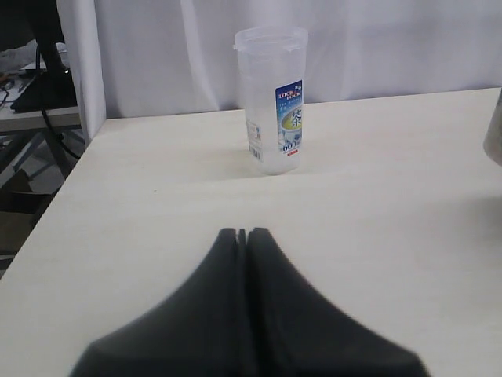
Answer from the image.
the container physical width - 7.2 centimetres
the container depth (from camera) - 43.6 centimetres
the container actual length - 17.8 centimetres
